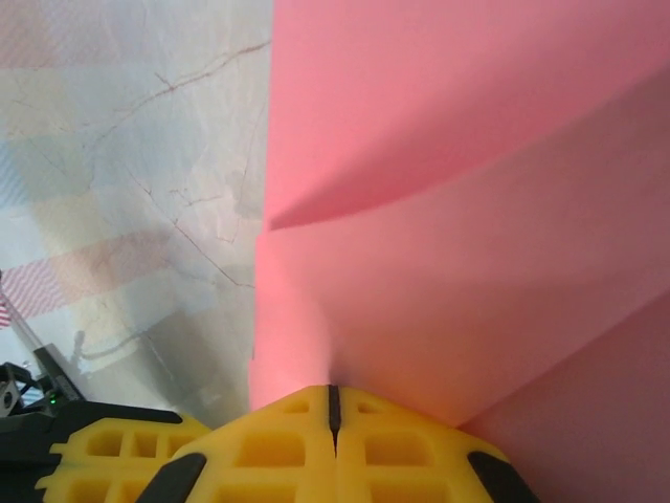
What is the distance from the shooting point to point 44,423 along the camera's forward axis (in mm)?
130

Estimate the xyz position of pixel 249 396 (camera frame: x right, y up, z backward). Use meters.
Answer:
(-0.025, -0.045, -0.127)

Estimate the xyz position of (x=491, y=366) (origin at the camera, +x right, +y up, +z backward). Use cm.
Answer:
(2.5, -1.8, -6.4)

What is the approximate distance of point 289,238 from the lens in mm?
87

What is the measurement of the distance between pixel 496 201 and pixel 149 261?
5.00 inches

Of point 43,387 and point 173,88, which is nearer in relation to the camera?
point 173,88

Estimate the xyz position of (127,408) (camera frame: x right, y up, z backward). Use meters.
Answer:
(-0.073, -0.056, -0.146)

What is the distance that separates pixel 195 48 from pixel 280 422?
7.8 cm

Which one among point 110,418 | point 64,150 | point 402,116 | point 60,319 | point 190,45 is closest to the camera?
point 402,116

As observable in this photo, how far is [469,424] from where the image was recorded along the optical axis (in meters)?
0.071

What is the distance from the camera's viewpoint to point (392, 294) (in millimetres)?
73

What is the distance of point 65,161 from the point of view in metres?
0.174

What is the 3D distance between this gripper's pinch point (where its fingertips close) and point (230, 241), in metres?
0.048

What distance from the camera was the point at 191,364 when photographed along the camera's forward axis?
0.153 m

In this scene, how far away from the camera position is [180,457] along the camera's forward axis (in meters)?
0.063

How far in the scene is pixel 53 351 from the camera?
1.320 ft

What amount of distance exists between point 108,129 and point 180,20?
61mm

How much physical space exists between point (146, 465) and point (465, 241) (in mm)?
123

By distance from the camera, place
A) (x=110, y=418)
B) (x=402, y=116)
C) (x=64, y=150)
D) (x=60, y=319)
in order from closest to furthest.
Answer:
(x=402, y=116), (x=110, y=418), (x=64, y=150), (x=60, y=319)

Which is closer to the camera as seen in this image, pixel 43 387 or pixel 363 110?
pixel 363 110

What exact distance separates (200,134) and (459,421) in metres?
0.083

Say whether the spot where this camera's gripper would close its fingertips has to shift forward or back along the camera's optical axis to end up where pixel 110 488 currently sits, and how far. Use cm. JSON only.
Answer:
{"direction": "forward", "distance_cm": 2.6}

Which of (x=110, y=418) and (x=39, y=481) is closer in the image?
(x=39, y=481)

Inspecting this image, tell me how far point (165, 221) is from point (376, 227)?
81 millimetres

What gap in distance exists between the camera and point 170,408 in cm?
19.2

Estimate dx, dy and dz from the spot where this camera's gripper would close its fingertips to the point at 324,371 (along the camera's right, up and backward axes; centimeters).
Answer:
(-0.3, 0.8, -0.2)

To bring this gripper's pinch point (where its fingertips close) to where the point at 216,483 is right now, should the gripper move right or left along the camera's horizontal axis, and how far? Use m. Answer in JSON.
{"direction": "left", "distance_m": 0.017}
